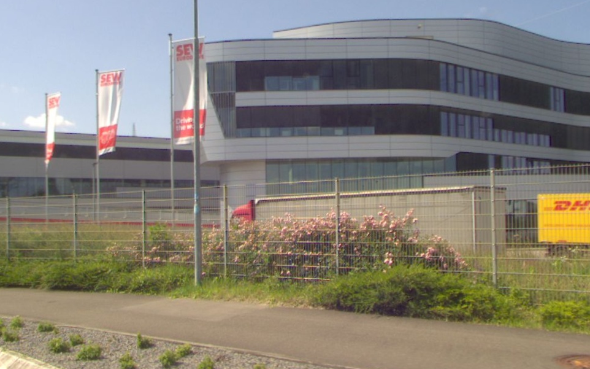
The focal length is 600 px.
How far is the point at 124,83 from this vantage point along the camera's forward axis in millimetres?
29536

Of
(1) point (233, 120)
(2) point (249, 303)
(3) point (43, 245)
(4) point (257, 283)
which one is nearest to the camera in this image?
(2) point (249, 303)

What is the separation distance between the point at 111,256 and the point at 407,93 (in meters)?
46.6

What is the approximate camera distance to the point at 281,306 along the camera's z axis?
31.0 ft

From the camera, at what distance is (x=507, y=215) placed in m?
8.70

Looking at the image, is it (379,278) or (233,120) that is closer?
(379,278)

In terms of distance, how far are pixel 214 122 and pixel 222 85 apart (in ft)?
10.9

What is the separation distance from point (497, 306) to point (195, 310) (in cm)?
437

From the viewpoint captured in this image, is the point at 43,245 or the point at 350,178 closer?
the point at 350,178

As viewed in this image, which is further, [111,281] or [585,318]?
[111,281]

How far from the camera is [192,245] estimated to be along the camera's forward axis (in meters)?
12.7

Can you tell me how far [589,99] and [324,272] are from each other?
2870 inches

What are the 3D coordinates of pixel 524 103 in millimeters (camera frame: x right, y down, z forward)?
(24674, -8351, 66885)

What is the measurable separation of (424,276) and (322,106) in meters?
47.6

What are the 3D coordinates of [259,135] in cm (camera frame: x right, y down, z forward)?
(-336, -428, 5531)

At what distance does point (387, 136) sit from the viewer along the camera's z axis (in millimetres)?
55740

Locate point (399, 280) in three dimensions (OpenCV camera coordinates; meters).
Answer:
(1.47, 1.32, 8.60)

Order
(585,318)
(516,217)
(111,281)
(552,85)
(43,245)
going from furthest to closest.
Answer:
1. (552,85)
2. (43,245)
3. (111,281)
4. (516,217)
5. (585,318)

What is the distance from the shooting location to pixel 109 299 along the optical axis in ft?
34.9

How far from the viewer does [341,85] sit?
55944mm

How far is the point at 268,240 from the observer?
35.9 ft

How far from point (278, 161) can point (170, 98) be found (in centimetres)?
3334

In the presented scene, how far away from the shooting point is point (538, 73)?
68271 millimetres
